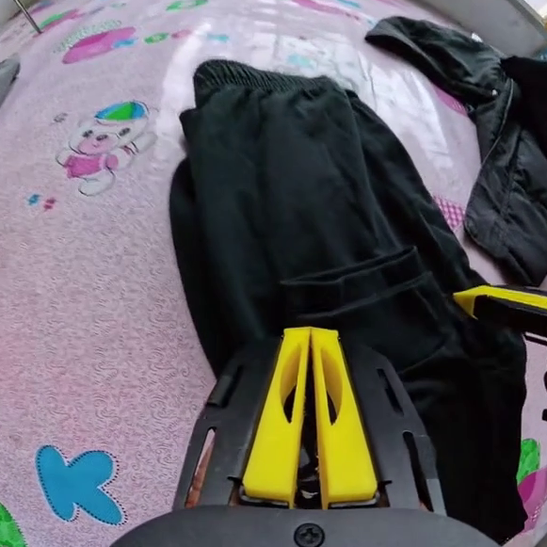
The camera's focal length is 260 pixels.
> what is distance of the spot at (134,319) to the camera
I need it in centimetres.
18.4cm
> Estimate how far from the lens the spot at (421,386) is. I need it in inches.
7.0in
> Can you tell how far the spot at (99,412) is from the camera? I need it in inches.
6.2in
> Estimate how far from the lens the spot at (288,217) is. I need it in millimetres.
192mm
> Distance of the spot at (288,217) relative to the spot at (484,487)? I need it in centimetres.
33.0cm
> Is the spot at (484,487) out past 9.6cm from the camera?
yes
